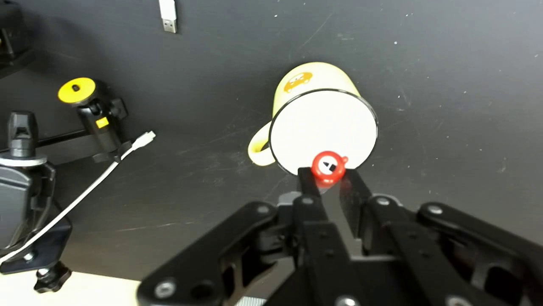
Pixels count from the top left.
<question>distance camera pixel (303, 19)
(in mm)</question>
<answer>Somewhere near 297 millimeters.</answer>
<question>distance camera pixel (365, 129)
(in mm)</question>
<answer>Somewhere near 267 millimeters.</answer>
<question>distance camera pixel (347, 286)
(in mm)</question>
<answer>Somewhere near 74 millimeters.</answer>
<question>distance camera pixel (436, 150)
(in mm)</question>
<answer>Somewhere near 381 millimeters.</answer>
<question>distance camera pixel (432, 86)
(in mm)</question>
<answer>Somewhere near 334 millimeters.</answer>
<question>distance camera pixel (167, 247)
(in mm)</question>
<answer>Somewhere near 493 millimeters.</answer>
